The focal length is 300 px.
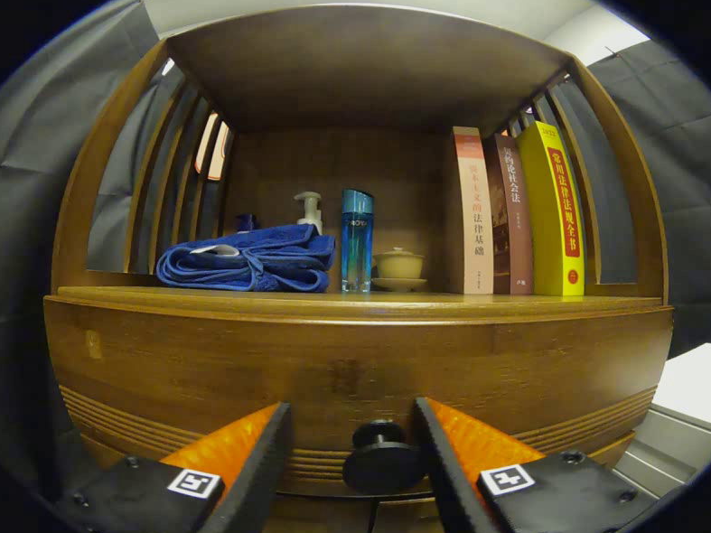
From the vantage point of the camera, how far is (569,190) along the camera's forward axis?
1.006 ft

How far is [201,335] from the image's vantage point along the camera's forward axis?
5.92 inches

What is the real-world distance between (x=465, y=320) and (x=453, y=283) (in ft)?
0.989

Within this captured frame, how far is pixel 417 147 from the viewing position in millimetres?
565

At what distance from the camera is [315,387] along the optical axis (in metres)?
0.149

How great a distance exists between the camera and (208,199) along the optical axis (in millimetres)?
491

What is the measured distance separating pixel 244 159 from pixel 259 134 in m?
0.075

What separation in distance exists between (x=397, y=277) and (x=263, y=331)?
0.348 metres

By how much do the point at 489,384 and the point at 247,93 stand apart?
615 mm

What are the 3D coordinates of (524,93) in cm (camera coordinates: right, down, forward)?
(30.7, -37.3, 38.1)

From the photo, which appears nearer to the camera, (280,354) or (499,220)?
(280,354)

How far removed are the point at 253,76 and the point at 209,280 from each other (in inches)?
16.24

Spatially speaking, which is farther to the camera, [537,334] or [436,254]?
[436,254]

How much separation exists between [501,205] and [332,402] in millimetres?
383

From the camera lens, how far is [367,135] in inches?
22.20

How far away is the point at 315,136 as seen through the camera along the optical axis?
561mm

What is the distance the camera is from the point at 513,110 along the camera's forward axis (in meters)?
0.453

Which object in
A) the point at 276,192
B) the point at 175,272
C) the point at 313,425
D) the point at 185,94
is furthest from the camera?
the point at 276,192

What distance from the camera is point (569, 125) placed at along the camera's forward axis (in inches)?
12.25

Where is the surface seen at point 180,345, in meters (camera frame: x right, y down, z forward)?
(-0.105, 0.052, 0.148)

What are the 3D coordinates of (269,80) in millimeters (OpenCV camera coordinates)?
(-148, -384, 409)

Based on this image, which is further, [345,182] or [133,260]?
[345,182]

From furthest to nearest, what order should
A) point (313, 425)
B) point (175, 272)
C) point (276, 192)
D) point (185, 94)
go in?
point (276, 192) > point (185, 94) > point (175, 272) > point (313, 425)
